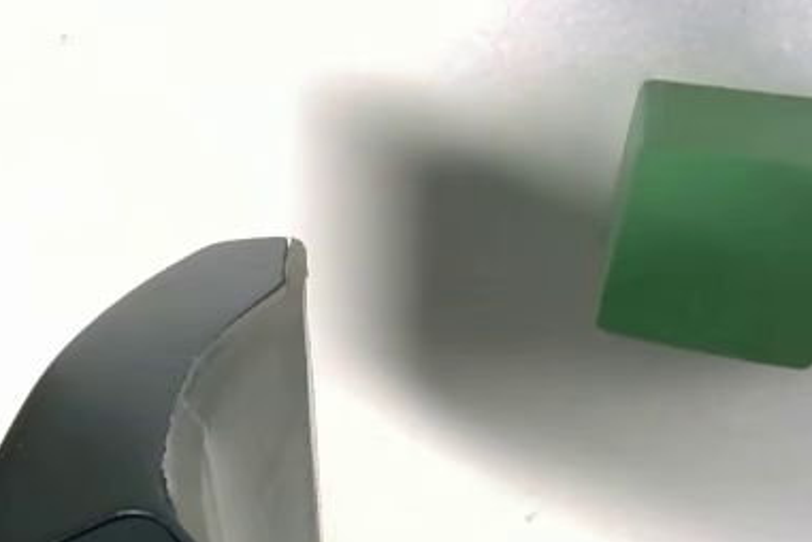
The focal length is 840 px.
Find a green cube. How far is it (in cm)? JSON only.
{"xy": [751, 197], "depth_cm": 14.2}
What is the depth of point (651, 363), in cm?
21.0
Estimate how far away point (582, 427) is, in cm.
22.8
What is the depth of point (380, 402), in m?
0.25
